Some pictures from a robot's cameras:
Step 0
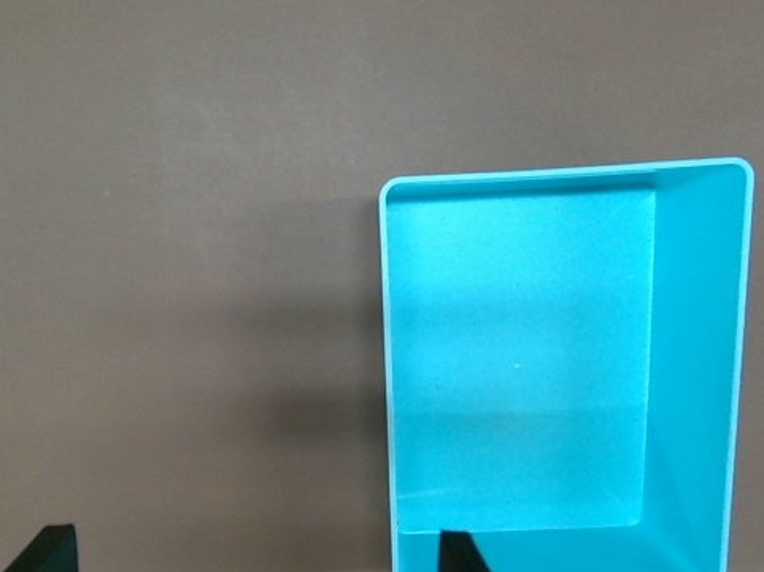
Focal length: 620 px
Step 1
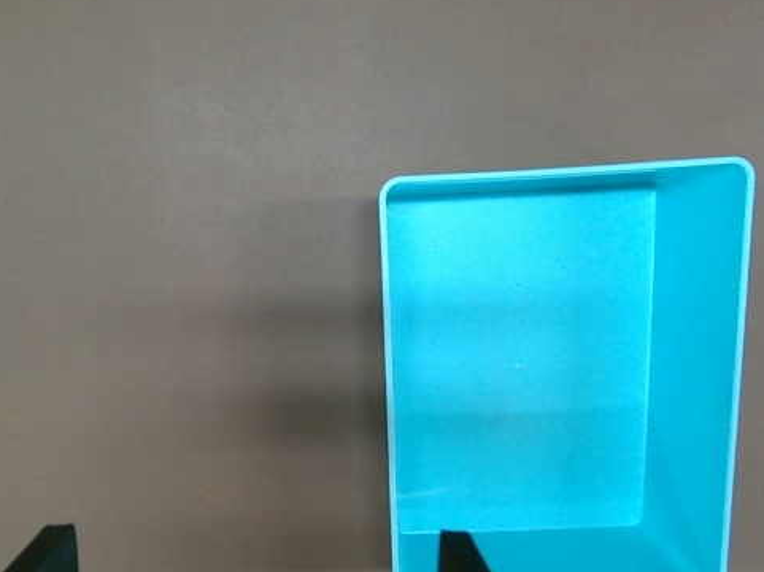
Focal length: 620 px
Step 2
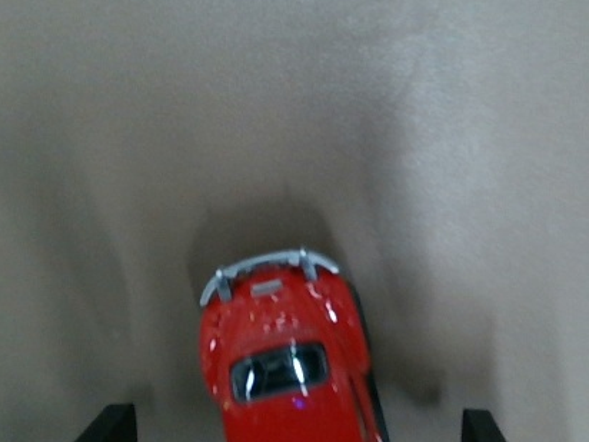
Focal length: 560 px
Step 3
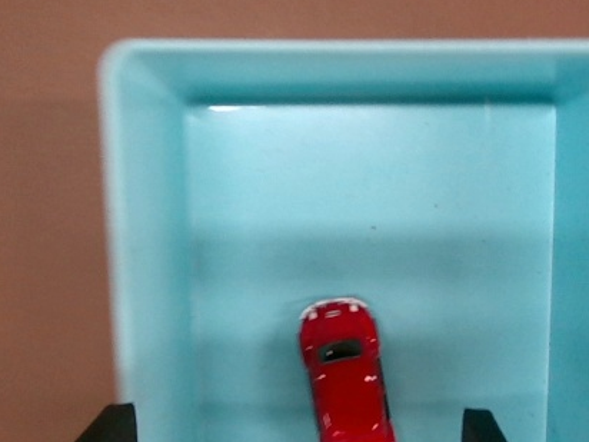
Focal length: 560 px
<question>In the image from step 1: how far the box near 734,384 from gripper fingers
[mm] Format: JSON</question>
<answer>{"answer_mm": 401}</answer>
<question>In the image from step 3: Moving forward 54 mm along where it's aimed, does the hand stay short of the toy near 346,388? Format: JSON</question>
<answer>{"answer": true}</answer>
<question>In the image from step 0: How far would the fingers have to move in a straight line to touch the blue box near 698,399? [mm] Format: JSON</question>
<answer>{"answer_mm": 426}</answer>
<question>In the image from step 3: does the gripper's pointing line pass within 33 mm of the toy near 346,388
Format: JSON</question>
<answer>{"answer": false}</answer>
